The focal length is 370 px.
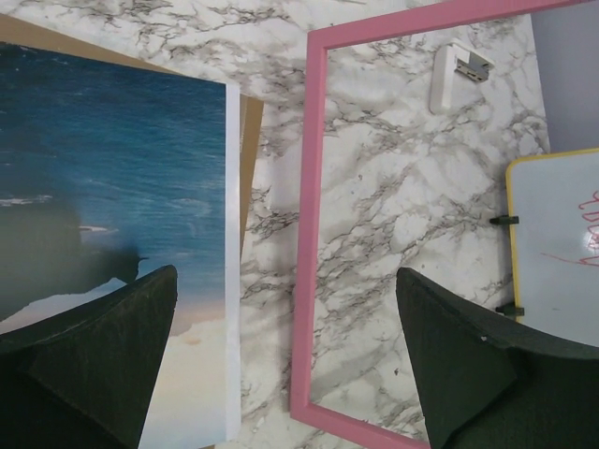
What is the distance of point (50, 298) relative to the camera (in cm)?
33.3

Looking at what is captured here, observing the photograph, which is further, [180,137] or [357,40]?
[180,137]

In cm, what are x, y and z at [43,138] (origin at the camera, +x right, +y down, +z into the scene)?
(-23.9, -8.3, 33.5)

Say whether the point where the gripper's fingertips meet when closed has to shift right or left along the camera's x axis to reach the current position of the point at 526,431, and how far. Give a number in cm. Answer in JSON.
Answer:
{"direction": "right", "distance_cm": 4.8}

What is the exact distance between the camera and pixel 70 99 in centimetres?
34.5

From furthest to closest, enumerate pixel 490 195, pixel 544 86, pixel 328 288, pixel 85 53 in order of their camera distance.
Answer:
1. pixel 544 86
2. pixel 490 195
3. pixel 328 288
4. pixel 85 53

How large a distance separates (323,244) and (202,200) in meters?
0.16

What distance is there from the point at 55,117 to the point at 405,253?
44.8 centimetres

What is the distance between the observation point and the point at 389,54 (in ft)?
1.74

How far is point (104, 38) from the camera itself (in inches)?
14.35

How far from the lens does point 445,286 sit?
1.848ft

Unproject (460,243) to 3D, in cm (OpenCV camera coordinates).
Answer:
(25.2, 2.3, 58.2)

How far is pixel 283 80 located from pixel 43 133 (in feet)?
0.86

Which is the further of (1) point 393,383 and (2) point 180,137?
(1) point 393,383

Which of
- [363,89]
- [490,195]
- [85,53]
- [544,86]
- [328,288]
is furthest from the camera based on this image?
[544,86]

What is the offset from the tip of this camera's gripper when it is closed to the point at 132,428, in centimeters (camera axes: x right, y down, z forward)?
(-4.5, 4.2, -3.9)

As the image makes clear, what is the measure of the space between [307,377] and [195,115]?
1.054 feet

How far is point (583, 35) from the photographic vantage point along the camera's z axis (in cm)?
66.0

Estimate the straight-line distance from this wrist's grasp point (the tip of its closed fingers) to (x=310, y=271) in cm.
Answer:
26.0

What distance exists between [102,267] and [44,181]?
9.4 centimetres

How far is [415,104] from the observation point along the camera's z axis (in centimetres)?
54.9

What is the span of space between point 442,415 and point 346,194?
15.73 inches

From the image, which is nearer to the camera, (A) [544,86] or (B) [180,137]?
(B) [180,137]

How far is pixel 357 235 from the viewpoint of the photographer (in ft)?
1.62

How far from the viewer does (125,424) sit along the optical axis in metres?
0.10

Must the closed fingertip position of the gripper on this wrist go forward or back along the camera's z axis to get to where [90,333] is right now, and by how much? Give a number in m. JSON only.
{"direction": "back", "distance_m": 0.062}

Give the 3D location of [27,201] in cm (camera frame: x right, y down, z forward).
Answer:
(-24.9, -2.5, 32.8)
